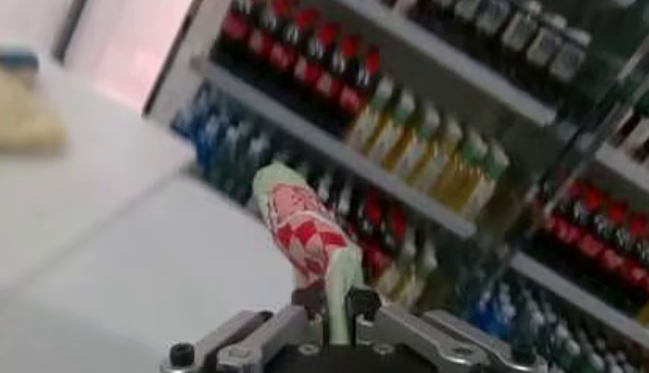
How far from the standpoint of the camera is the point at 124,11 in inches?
79.66

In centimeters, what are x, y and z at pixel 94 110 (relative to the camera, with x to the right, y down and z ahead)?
(-28.3, -9.4, 62.0)

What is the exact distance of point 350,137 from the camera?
1.39 meters

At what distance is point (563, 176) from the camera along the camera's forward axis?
1242mm

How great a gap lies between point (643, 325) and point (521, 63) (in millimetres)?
819

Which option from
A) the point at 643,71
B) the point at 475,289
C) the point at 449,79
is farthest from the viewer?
the point at 449,79

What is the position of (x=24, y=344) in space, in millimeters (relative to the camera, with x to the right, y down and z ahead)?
(-190, 99, 320)

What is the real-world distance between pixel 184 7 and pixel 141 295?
1795 millimetres

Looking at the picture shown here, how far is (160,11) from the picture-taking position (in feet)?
6.56

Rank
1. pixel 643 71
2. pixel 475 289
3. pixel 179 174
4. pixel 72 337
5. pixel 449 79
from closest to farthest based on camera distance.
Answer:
pixel 72 337 → pixel 179 174 → pixel 643 71 → pixel 475 289 → pixel 449 79

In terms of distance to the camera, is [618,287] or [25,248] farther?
[618,287]

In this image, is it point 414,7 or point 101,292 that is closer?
point 101,292

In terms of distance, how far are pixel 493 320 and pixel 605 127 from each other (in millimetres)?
614

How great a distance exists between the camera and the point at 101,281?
39.8 centimetres

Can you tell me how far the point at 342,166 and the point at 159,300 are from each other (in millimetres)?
1246

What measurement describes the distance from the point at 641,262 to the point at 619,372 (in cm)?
33.9

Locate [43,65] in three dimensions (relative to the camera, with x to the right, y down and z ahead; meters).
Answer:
(-0.363, -0.156, 0.642)

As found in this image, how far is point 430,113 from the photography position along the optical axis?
1.39 meters

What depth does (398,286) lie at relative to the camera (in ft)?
4.90

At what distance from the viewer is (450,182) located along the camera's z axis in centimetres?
141.3

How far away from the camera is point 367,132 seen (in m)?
1.38

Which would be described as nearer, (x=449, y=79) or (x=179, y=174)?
(x=179, y=174)

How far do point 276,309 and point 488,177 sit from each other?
1029mm
